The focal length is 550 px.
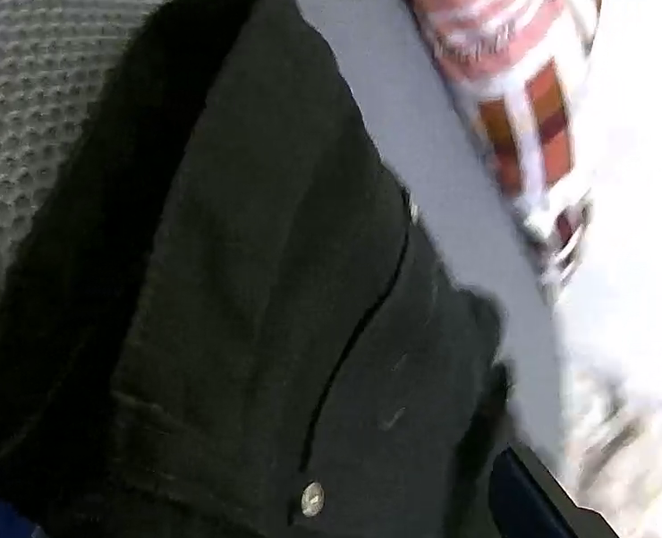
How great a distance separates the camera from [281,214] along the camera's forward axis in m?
0.14

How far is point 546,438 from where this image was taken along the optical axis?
0.69 m

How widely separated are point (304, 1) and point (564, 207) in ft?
1.79

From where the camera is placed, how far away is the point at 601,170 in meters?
0.82

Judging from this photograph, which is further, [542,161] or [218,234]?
[542,161]

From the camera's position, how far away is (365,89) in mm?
335

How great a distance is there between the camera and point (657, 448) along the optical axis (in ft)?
3.71

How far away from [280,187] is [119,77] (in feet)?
0.22

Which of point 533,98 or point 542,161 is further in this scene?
point 542,161

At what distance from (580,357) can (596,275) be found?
12.35 inches

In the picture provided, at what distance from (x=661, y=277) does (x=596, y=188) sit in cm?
29.9

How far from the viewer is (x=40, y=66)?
0.426ft

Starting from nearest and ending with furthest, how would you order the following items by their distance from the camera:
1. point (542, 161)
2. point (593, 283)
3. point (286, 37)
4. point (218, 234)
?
1. point (218, 234)
2. point (286, 37)
3. point (542, 161)
4. point (593, 283)

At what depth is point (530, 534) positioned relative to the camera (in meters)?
0.09

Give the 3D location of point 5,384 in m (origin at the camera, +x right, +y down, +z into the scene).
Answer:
(-0.071, 0.026, 0.104)

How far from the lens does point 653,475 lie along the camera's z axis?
1077 millimetres

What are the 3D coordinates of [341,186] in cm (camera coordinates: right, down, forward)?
(0.3, -2.5, 16.6)

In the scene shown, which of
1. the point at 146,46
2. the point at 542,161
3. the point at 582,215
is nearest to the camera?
the point at 146,46

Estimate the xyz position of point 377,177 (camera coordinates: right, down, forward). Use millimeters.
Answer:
(16, -31, 186)

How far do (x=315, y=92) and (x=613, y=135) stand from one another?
772 millimetres

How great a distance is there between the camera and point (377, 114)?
34.4 cm
